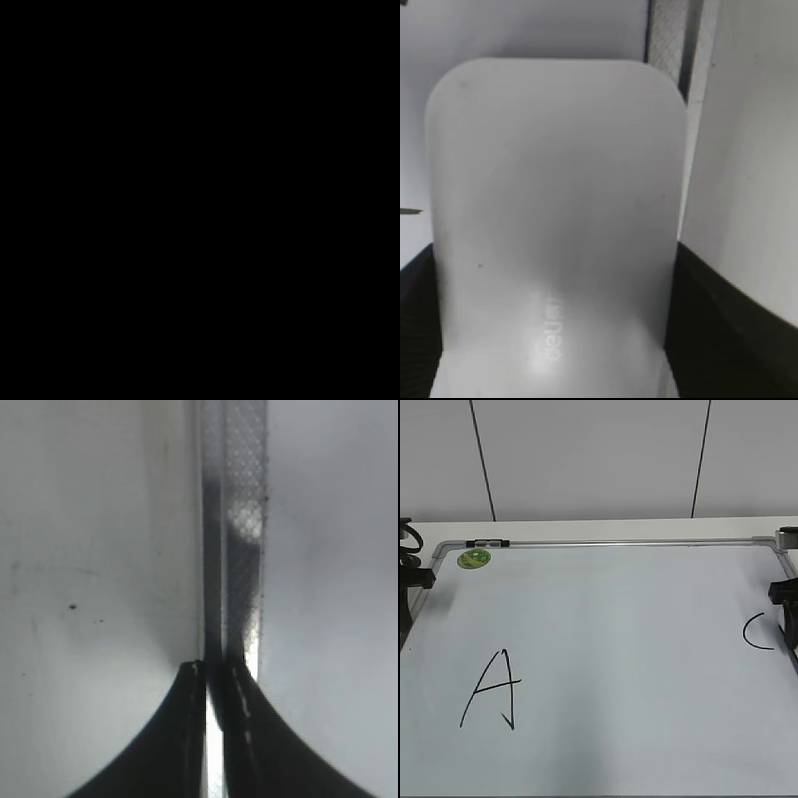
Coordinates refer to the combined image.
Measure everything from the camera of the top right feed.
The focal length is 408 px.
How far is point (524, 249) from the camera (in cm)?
9.9
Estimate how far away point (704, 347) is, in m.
0.086
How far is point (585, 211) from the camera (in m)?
0.097
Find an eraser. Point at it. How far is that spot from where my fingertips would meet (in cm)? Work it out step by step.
Where the fingertips would meet: at (553, 268), depth ≈ 12.1 cm
Eraser: at (555, 189), depth ≈ 9.5 cm
Ahead = object depth - fingertip depth = 9.5 - 12.1 = -2.6 cm
Right of the fingertips ≈ 0.1 cm
Down from the fingertips ≈ -2.4 cm
Straight-line distance = √(ahead² + right² + down²) = √((-2.6)² + 0.1² + (-2.4)²) = 3.5 cm
